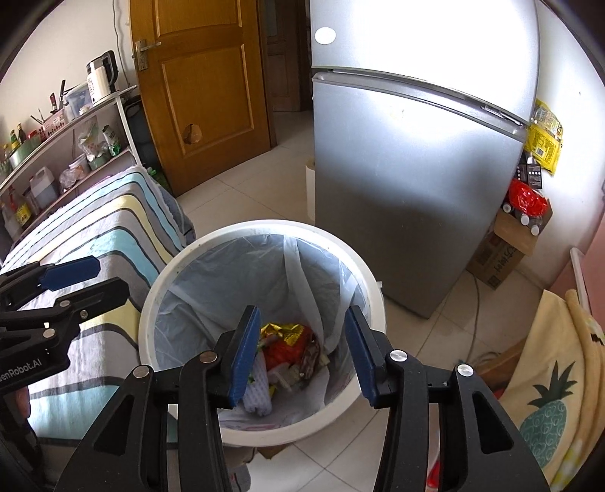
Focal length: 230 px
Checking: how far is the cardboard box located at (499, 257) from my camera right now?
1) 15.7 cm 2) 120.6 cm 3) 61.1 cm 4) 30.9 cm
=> 3
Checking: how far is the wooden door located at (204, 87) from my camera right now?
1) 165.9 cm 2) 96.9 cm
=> 2
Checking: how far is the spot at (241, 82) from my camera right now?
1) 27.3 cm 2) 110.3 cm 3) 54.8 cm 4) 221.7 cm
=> 2
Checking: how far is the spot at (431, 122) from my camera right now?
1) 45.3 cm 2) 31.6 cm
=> 2
